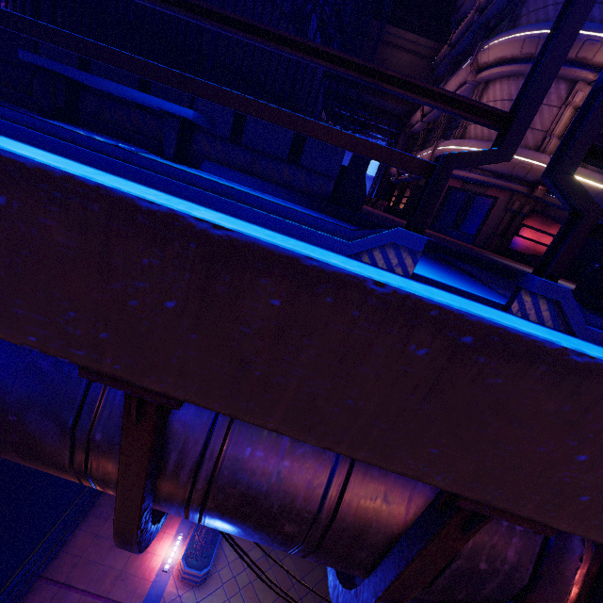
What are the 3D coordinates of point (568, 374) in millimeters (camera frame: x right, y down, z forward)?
(809, 221, 914)

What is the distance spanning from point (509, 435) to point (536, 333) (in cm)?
37

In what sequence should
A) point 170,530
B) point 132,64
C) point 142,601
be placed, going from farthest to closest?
point 170,530, point 142,601, point 132,64

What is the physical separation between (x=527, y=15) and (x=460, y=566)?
21563mm

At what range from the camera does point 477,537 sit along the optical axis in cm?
169

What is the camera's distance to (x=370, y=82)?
0.88m

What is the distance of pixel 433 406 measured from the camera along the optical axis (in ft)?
3.28

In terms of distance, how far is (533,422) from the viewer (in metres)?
0.98

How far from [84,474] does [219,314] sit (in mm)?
1653

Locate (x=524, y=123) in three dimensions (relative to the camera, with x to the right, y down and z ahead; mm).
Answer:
(634, -505, 858)

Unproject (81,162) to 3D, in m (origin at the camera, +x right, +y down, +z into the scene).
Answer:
(-0.74, -0.47, 1.01)

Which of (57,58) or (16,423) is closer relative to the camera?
(16,423)

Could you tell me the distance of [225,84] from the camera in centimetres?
610

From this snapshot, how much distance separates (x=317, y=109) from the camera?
8.56 metres

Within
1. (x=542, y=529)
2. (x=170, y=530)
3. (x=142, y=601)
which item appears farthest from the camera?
(x=170, y=530)

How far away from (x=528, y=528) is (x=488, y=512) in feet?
0.56

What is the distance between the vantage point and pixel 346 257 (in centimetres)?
102

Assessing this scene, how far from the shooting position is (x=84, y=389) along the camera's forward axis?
166 centimetres

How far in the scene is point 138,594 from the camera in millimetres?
9523

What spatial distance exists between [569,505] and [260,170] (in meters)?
5.04

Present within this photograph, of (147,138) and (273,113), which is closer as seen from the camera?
(273,113)

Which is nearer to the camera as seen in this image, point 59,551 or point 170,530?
point 59,551

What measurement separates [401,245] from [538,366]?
1.81ft
